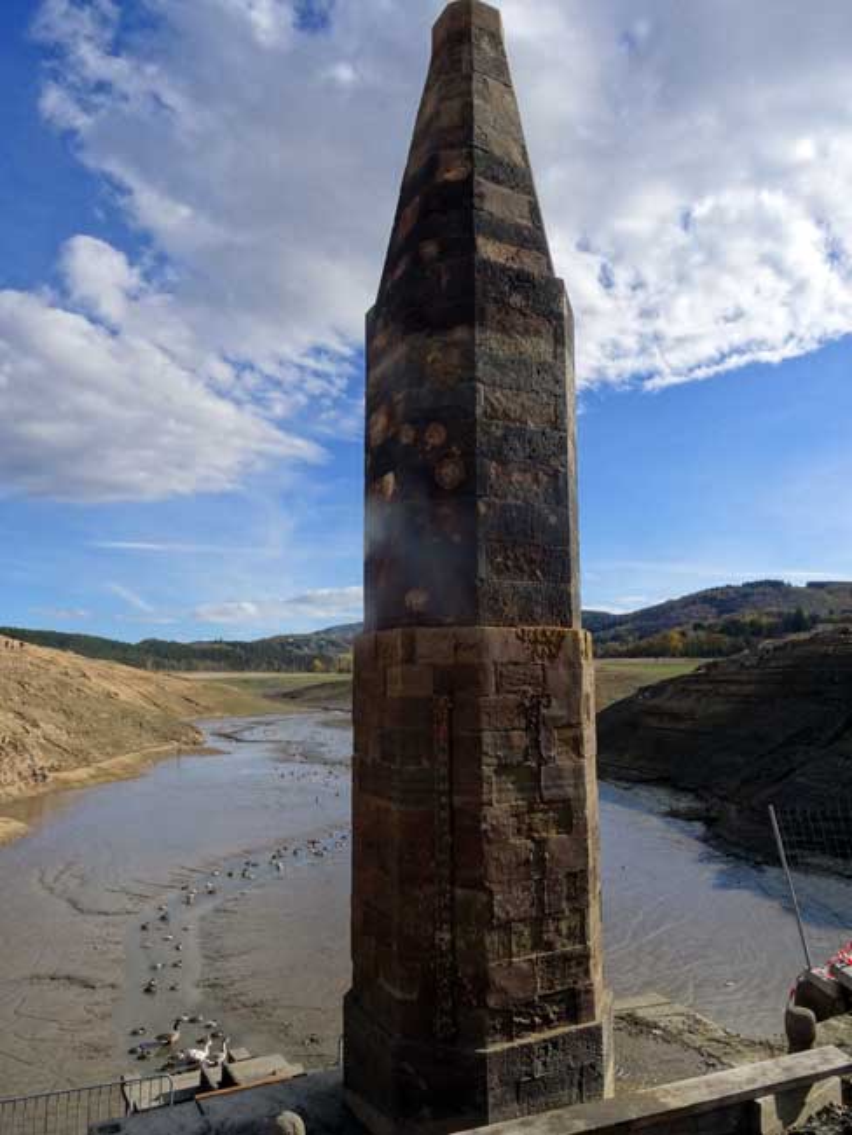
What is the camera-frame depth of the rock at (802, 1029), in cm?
650.4
